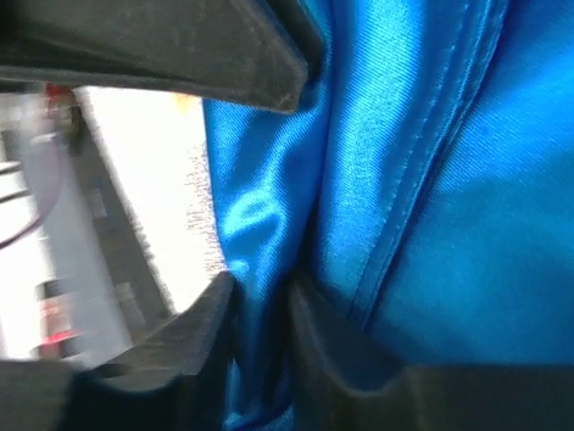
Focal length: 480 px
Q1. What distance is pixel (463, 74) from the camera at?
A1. 0.091 m

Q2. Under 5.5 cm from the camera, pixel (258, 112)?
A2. Nope

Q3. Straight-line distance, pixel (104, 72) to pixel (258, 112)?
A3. 0.037 m

